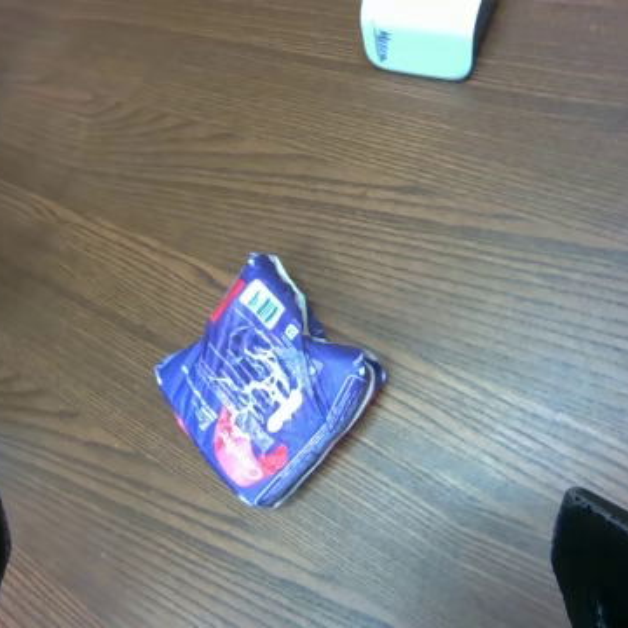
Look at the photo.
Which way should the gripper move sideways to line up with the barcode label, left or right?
left

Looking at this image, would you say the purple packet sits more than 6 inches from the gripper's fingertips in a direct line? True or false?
true

